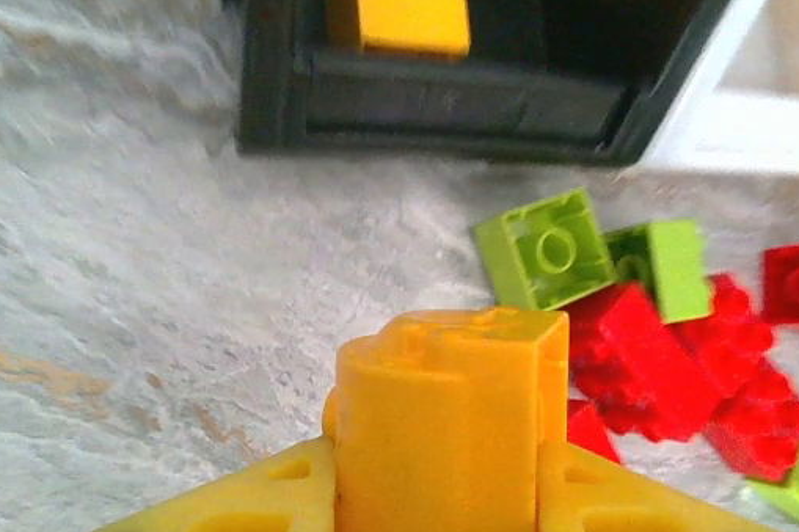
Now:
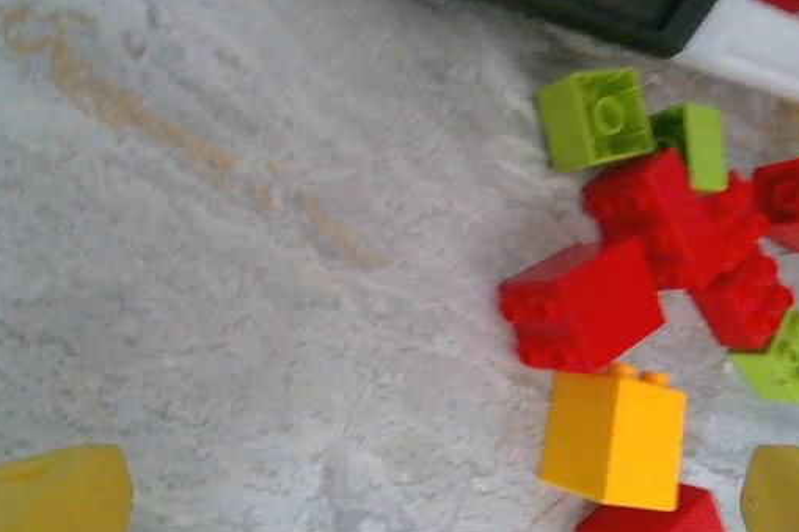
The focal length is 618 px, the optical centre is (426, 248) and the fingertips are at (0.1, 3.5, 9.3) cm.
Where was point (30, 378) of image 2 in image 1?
out of view
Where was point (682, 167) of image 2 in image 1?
[648, 300]
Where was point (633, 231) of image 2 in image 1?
[598, 377]
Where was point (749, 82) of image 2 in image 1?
[736, 171]
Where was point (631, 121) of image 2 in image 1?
[585, 251]
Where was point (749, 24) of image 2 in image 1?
[721, 115]
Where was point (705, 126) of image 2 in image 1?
[674, 245]
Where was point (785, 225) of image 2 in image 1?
out of view
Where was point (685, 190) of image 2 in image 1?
[653, 328]
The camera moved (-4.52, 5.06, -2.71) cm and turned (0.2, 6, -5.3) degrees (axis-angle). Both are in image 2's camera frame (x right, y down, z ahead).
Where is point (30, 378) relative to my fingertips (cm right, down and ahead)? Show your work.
In image 1: out of view, so can't triangulate
Depth by eye ≈ 14.3 cm
Right of the camera ≈ -9.3 cm
Down from the camera ≈ 3.1 cm
From the fingertips = (right, down, depth) - fingertips = (-9.3, 3.1, 14.3) - (0.1, 3.5, 9.3) = (-9.4, -0.4, 5.0) cm
Would closing now pinch that exact spot? no
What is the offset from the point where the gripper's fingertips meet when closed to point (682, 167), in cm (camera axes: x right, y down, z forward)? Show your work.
In image 1: (648, 300)
Lens distortion: small
Corrected for the turn = (648, 300) rotated by (-0.2, -6, 5.3) degrees = (572, 317)
Disparity in y = 317 - 167 = 150 px
Pixels from centre = 317 - 248 = 69 px
Depth = (focal length · move down - pixels from centre · move ahead) / disparity = (618 · 5.06 - 69 · (-2.71)) / 150 = (3127.08 - (-186.99)) / 150 = 3314.07 / 150 = 22.1 cm
Right of the camera = (x - centre x) · depth / focal length = (682 - 426) · 22.1 / 618 = 9.2 cm
Down from the camera = (y - centre y) · depth / focal length = (167 - 248) · 22.1 / 618 = -2.9 cm
From the fingertips = (right, down, depth) - fingertips = (9.2, -2.9, 22.1) - (0.1, 3.5, 9.3) = (9.1, -6.4, 12.8) cm
Would closing now pinch that exact spot? no
